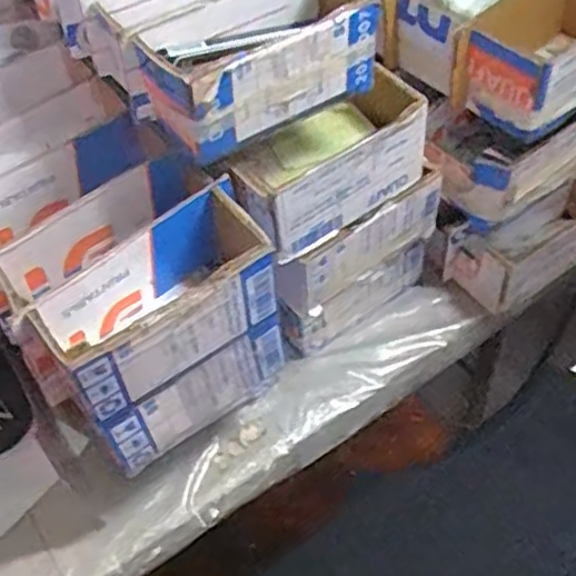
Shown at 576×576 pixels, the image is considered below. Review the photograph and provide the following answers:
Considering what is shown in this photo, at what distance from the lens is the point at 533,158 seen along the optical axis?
639 mm

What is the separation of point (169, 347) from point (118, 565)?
0.749 ft

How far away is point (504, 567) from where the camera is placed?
456 mm

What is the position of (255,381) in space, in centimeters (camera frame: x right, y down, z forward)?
(-2.6, 7.4, 58.7)

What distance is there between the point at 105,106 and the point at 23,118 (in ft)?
0.223

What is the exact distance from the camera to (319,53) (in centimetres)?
49.8

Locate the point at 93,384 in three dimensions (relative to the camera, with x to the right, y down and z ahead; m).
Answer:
(-0.118, 0.058, 0.454)

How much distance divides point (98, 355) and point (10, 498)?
264 millimetres

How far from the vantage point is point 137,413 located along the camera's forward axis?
20.25 inches

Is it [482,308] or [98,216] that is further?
[482,308]

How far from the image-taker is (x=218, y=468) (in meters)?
0.641

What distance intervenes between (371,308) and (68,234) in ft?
1.030

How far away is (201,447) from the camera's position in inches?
25.63

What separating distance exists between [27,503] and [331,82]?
423mm

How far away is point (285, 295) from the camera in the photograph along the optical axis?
0.620 m

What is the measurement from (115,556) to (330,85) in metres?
0.403

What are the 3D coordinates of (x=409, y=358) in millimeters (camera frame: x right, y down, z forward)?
(114, 66, 695)

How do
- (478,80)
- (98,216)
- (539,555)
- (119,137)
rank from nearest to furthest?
1. (539,555)
2. (98,216)
3. (119,137)
4. (478,80)

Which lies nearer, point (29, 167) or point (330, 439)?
point (29, 167)

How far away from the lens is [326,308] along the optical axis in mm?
666

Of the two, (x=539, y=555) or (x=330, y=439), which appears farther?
(x=330, y=439)

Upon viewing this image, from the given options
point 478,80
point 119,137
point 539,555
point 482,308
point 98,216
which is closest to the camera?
point 539,555

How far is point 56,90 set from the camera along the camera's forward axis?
609 mm
